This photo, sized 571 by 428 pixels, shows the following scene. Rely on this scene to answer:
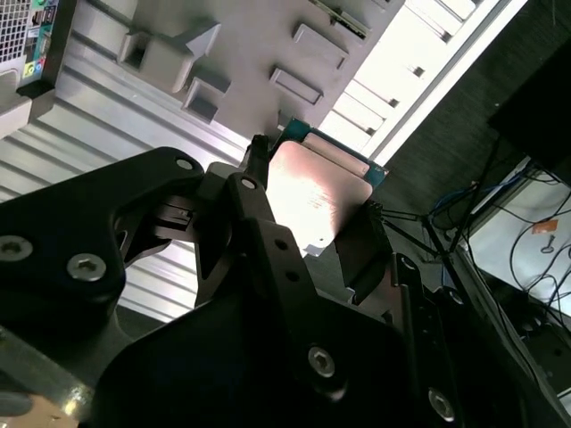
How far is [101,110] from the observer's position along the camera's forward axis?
15.76 inches

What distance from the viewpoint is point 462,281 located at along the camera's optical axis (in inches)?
45.21

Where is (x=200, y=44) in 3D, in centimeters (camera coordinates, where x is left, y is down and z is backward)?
(7.1, -14.3, -30.0)

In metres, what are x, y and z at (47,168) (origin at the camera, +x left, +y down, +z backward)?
(0.298, -0.056, -0.442)

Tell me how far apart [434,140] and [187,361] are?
1.394m

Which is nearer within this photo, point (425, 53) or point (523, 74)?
point (425, 53)

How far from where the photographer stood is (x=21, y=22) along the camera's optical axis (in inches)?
11.53

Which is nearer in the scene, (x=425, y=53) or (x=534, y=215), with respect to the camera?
(x=425, y=53)

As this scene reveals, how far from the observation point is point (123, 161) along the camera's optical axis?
93 millimetres

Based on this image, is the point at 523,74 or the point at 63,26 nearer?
the point at 63,26

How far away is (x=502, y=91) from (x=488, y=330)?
1.358m

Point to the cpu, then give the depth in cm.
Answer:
(312, 191), 14.1 cm

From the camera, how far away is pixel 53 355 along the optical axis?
5.6cm

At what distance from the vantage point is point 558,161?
95.6 centimetres

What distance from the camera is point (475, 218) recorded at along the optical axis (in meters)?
1.344

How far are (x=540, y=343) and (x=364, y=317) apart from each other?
2.206 m

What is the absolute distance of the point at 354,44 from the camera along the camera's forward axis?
0.348 metres

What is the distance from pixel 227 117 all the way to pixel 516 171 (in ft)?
3.487
